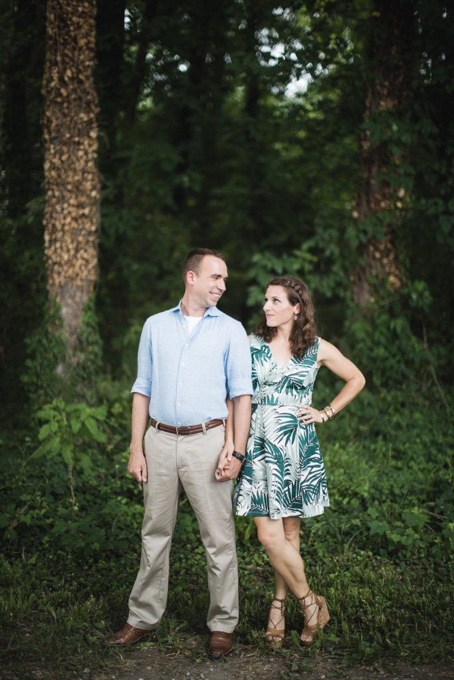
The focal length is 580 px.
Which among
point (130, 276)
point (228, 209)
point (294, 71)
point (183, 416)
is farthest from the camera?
point (228, 209)

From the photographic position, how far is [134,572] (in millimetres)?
4469

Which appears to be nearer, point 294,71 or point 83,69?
point 83,69

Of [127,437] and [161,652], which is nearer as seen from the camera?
[161,652]

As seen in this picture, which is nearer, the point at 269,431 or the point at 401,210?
the point at 269,431

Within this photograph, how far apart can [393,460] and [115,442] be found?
9.59ft

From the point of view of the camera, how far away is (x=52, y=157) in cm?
620

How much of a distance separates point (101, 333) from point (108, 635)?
600cm

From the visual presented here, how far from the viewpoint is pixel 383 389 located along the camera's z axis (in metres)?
7.15

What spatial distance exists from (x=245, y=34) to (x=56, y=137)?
356 centimetres

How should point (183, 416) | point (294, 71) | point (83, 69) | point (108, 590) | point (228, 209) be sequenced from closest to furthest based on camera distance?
1. point (183, 416)
2. point (108, 590)
3. point (83, 69)
4. point (294, 71)
5. point (228, 209)

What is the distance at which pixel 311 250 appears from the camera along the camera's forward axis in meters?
10.8

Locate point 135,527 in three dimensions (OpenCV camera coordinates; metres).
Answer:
(-0.78, 1.60, 4.91)

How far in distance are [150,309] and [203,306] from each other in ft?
22.6

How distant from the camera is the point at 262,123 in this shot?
948 cm

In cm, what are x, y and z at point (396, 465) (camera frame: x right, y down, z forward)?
(171, 127, 582)

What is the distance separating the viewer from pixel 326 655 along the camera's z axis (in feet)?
11.6

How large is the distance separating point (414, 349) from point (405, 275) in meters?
1.00

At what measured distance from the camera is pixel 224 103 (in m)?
14.3

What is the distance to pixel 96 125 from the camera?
633 cm

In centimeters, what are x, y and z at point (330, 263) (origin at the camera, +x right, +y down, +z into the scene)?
(157, -116, 877)

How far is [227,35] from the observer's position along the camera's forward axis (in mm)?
9633

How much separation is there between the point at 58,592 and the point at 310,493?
6.46 ft
